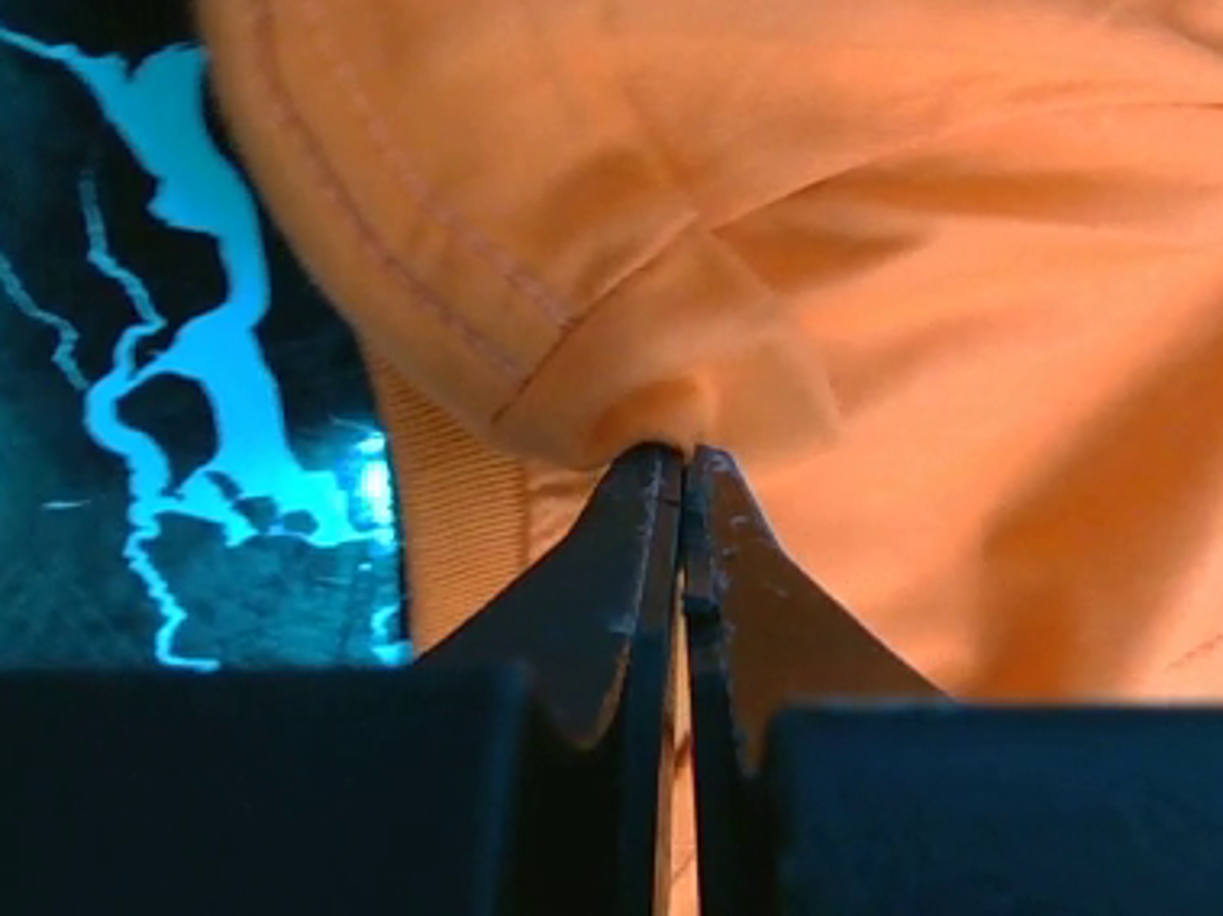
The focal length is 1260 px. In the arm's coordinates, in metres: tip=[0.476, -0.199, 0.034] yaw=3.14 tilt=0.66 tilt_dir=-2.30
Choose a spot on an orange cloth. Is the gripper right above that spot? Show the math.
Orange cloth: pixel (1030, 37)
Where the gripper would land: (627, 419)
Error right in the picture: about 0.057 m
Error up in the picture: about 0.046 m
Picture right, in the arm's axes = (cos(yaw), sin(yaw)) = (cos(3.14), sin(3.14)) = (-1.000, 0.002)
Picture up, in the arm's axes = (-sin(yaw), cos(yaw)) = (-0.002, -1.000)
Move = error right * picture right + error up * picture up = 0.057 * (-1.000, 0.002) + 0.046 * (-0.002, -1.000) = (-0.057, -0.046) m
Goal = tip + move = (0.476, -0.199) + (-0.057, -0.046) = (0.419, -0.245) m
Distance to move = sqrt((-0.057)^2 + (-0.046)^2) = 0.073 m
Lined up (within 0.02 m)? 0.073 >= 0.02, so no
